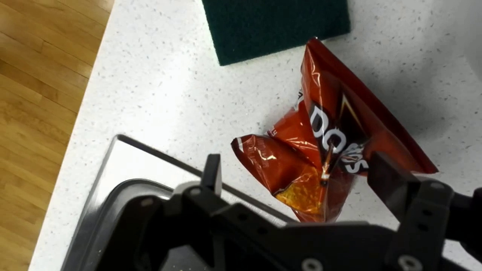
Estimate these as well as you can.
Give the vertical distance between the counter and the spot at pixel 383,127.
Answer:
62 mm
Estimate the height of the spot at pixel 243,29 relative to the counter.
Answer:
17 mm
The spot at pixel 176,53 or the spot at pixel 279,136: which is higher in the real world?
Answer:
The spot at pixel 279,136
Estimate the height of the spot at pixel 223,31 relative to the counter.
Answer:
17 mm
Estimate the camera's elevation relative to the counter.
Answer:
256 mm
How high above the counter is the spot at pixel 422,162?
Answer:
56 mm
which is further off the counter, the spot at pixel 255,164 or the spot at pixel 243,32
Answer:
The spot at pixel 255,164
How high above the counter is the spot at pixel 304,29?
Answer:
17 mm
